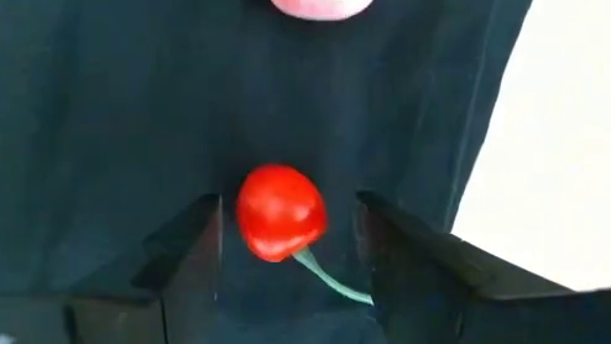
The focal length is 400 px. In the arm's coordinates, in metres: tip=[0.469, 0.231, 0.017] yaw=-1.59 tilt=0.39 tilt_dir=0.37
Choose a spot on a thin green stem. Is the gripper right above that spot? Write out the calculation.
Thin green stem: pixel (303, 256)
Going straight down, the gripper lands at: (294, 207)
Gap right in the picture ≈ 0.002 m
Gap up in the picture ≈ -0.015 m
Picture right, in the arm's axes = (cos(yaw), sin(yaw)) = (cos(-1.59), sin(-1.59)) = (-0.019, -1.000)
Picture up, in the arm's axes = (-sin(yaw), cos(yaw)) = (1.000, -0.019)
Move = gap right × picture right + gap up × picture up = 0.002 × (-0.019, -1.000) + (-0.015) × (1.000, -0.019) = (-0.015, -0.002) m
Target = tip + move = (0.469, 0.231) + (-0.015, -0.002) = (0.454, 0.229) m
Distance to move = √((-0.015)² + (-0.002)²) = 0.015 m
Lined up (within 0.02 m)? 0.015 < 0.02, so yes
